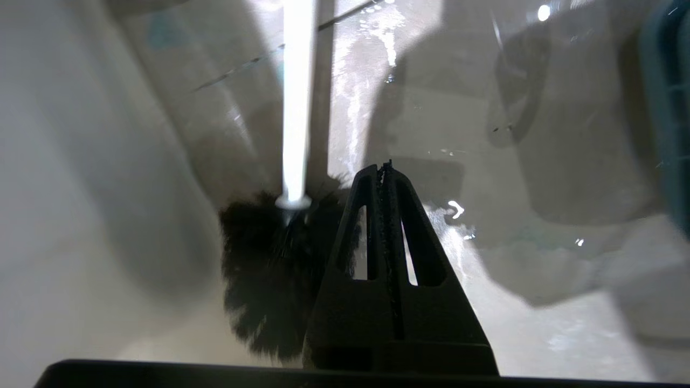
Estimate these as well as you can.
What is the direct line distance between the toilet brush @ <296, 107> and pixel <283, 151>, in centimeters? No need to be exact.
3 centimeters

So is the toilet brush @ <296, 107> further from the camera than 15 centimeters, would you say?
yes

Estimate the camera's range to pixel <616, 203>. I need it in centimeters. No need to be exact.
18 centimeters

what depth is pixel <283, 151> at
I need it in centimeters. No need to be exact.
22 centimeters

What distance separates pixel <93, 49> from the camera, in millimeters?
206 millimeters

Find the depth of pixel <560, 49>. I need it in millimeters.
161 millimeters

